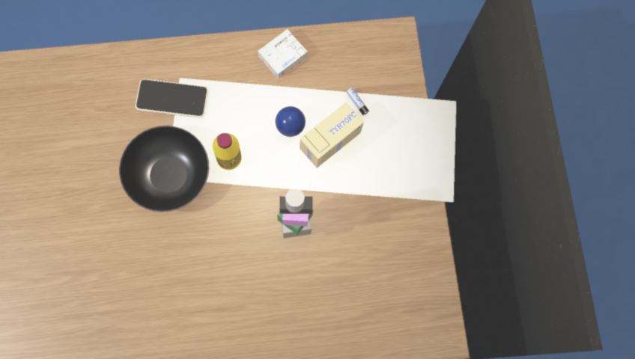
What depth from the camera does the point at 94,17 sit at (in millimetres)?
2446

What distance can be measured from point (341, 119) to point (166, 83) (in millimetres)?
399

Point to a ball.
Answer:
(290,121)

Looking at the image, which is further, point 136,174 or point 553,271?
point 136,174

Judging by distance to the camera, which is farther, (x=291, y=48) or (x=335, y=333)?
(x=291, y=48)

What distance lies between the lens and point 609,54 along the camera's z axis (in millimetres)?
2485

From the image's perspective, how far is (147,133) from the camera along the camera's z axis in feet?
5.092

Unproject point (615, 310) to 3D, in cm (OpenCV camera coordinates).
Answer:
(91.7, 40.4, 226.5)

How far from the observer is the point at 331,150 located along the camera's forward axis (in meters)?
1.554

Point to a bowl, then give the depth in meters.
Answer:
(164,168), 1.582 meters

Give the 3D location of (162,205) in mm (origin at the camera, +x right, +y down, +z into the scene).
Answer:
(-325, 54, 1539)

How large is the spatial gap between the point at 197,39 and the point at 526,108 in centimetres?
73.8

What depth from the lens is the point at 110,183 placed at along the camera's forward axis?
1.574 metres

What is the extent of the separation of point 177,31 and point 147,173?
0.995 meters

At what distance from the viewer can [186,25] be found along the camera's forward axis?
2.452 meters

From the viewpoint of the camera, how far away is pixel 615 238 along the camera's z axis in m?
2.323

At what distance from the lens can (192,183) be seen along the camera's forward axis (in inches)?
61.81

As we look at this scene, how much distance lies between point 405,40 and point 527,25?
315 millimetres
